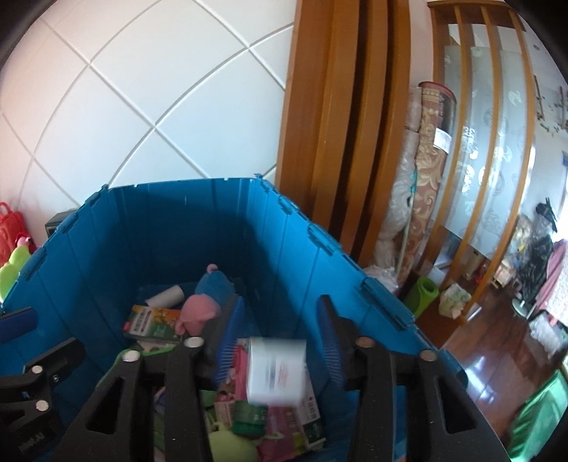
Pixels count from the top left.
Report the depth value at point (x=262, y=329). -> 44.8 cm
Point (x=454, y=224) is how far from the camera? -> 91.7 cm
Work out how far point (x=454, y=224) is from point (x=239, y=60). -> 126.1 cm
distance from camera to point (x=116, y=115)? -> 47.5 cm
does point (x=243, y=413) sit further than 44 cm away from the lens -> No
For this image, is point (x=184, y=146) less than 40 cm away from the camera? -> No
